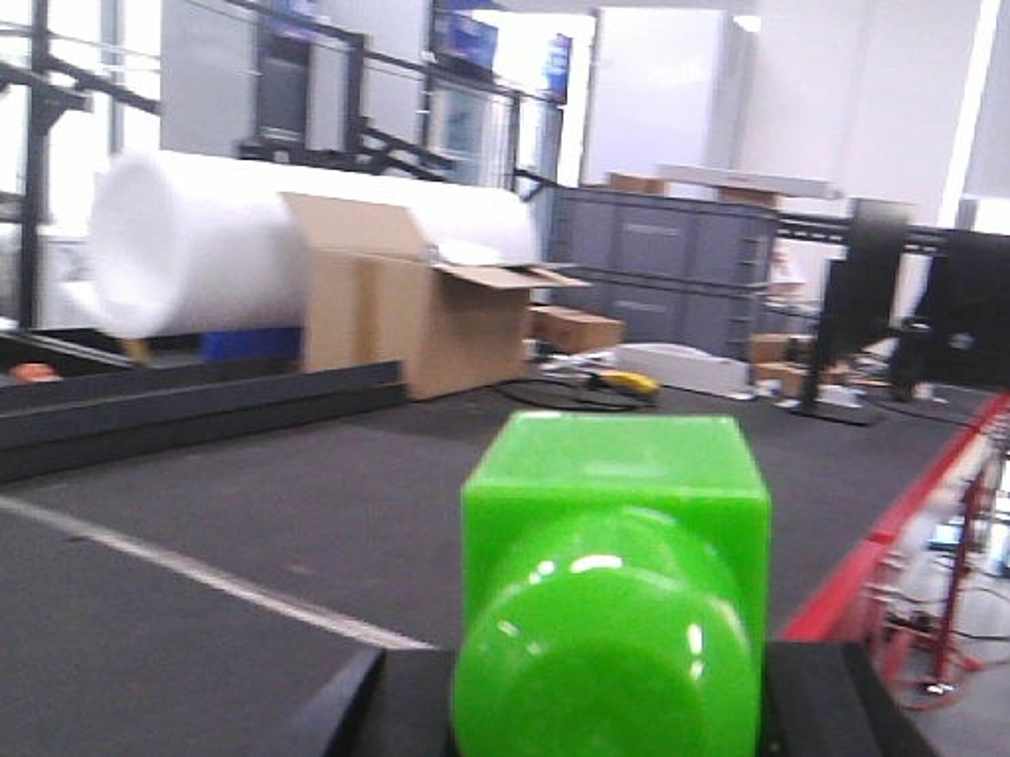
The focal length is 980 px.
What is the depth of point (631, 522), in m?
0.100
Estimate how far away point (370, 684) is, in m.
0.112
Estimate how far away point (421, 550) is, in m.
1.096
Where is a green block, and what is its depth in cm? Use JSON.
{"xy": [611, 576], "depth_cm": 9.3}
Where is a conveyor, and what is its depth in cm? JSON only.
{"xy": [200, 514], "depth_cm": 109.7}
